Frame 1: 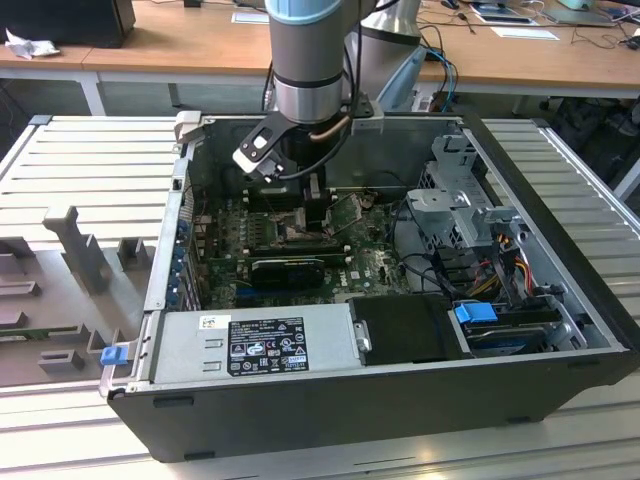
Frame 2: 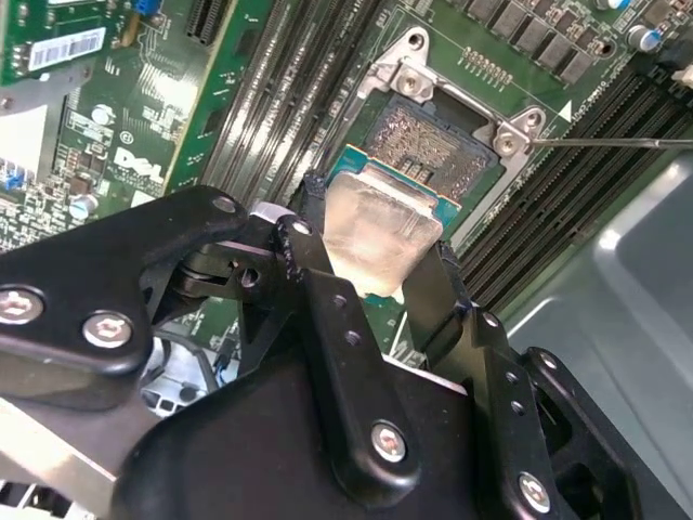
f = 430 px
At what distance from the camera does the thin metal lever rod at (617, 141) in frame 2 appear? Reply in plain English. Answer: Roughly 133 millimeters from the viewpoint.
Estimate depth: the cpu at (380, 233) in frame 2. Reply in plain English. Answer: Somewhere near 147 millimeters.
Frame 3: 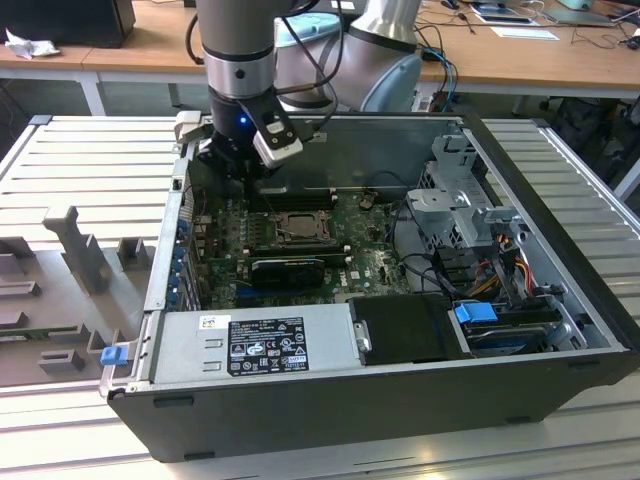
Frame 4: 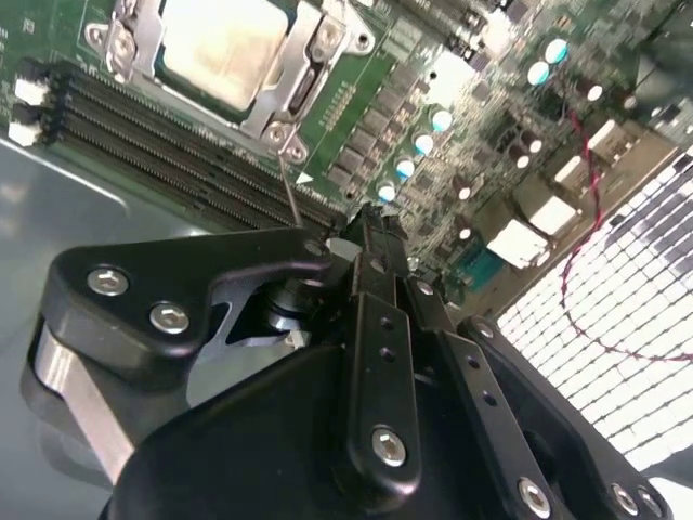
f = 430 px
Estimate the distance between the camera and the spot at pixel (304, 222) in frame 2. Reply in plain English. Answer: I'd say 119 millimeters.
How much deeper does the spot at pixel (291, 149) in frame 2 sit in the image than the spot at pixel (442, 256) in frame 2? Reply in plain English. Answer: Looks like 30 millimeters.
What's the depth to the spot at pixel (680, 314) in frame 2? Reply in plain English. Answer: The depth is 153 millimeters.
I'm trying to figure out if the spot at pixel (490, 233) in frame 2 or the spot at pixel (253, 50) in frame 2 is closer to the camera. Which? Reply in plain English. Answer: That's the spot at pixel (253, 50) in frame 2.
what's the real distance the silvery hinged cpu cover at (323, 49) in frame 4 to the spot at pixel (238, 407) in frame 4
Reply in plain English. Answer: That's roughly 150 millimeters.
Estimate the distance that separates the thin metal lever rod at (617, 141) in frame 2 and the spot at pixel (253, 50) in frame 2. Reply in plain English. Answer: That's roughly 124 millimeters.
